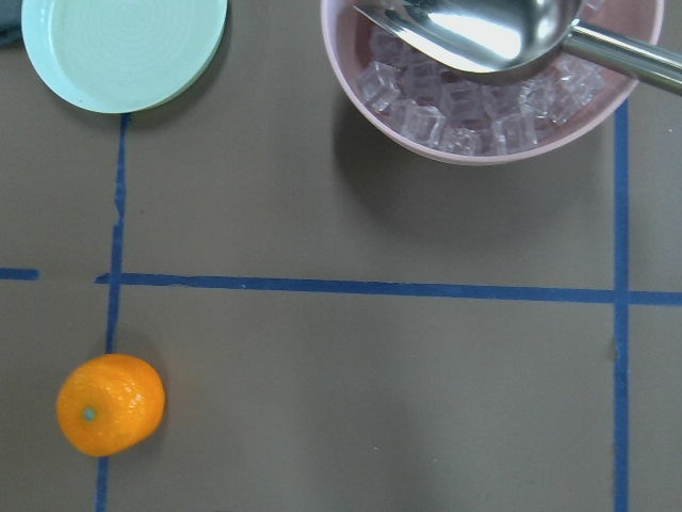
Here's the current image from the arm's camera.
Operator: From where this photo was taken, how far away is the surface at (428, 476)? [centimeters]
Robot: 38 centimeters.
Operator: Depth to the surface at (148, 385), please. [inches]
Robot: 15 inches.
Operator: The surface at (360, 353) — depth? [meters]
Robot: 0.39 meters.
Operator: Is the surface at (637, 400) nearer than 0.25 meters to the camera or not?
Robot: Nope.
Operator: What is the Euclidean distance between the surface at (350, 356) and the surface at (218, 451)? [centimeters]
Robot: 13 centimeters.
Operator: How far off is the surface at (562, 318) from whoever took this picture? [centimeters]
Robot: 37 centimeters.
